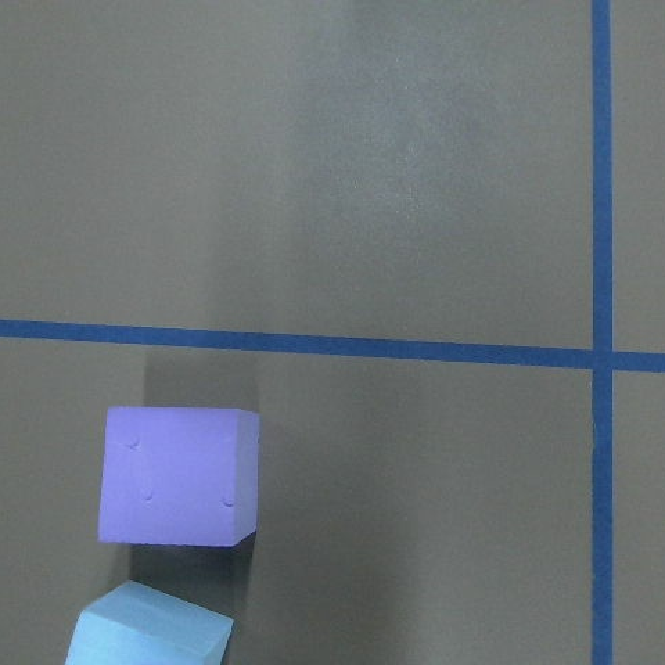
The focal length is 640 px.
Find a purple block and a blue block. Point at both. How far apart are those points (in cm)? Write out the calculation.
Purple block: at (179, 481), depth ≈ 28.4 cm
Blue block: at (136, 624), depth ≈ 28.1 cm
Gap across the image ≈ 6.5 cm
Depth gap = 28.4 - 28.1 = 0.3 cm
Distance = sqrt(gap across the image^2 + depth gap^2) = sqrt(6.5^2 + 0.3^2) = 6.5 cm
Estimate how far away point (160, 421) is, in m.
0.29
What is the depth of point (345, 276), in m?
0.35
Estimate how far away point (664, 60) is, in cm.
36.0
